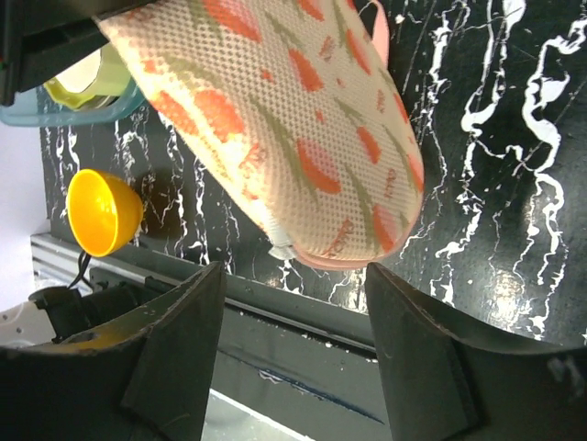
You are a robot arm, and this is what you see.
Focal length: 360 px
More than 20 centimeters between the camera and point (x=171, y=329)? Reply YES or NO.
NO
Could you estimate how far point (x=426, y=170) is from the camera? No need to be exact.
~29 centimeters
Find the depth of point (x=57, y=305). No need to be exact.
~41 centimeters
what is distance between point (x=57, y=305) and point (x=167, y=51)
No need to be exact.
~39 centimeters
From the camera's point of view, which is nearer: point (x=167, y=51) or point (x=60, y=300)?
point (x=167, y=51)
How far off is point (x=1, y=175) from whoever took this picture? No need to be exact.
~62 centimeters
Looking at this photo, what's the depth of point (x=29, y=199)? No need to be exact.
~67 centimeters
